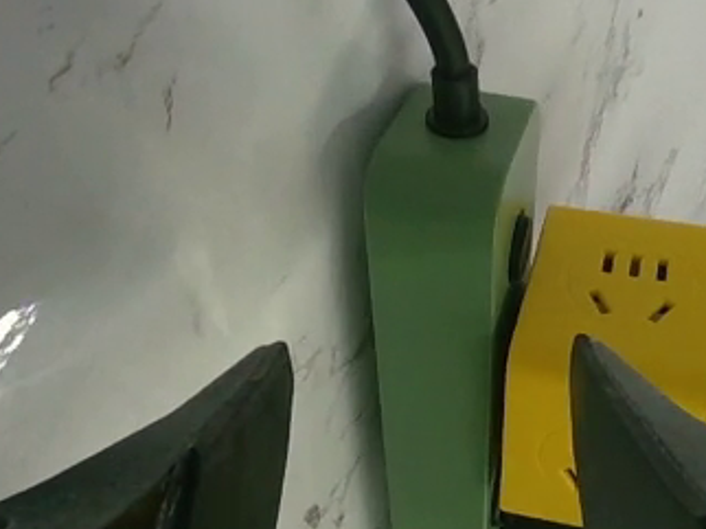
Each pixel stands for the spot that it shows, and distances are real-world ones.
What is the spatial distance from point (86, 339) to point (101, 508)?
0.078 meters

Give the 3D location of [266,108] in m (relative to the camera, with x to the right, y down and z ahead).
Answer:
(-0.016, -0.030, 0.167)

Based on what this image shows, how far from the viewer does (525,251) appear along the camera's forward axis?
8.24 inches

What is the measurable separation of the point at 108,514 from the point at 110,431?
9.3 cm

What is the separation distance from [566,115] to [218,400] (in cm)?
19.5

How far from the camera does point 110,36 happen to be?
0.134m

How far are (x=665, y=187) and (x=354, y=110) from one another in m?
0.254

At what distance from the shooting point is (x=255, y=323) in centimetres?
18.9

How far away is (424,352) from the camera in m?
0.200

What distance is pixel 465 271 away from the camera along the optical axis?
7.07 inches

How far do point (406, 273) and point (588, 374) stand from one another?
0.220 ft

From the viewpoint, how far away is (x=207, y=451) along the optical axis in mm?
97

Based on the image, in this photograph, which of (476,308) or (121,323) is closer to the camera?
(121,323)

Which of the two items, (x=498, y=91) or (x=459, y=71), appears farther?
(x=498, y=91)

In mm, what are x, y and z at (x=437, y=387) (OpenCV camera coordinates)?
(21, 29, 207)

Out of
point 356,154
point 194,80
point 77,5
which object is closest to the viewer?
point 77,5

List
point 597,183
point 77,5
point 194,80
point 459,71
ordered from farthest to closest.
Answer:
point 597,183 → point 459,71 → point 194,80 → point 77,5

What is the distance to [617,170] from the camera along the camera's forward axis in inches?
13.08

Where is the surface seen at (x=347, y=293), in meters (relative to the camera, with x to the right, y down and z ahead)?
(-0.001, 0.007, 0.213)

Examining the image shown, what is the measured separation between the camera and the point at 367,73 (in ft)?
0.611

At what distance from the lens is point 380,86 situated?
0.629ft

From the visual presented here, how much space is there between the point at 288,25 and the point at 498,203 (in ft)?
0.175

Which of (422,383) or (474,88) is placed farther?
(422,383)
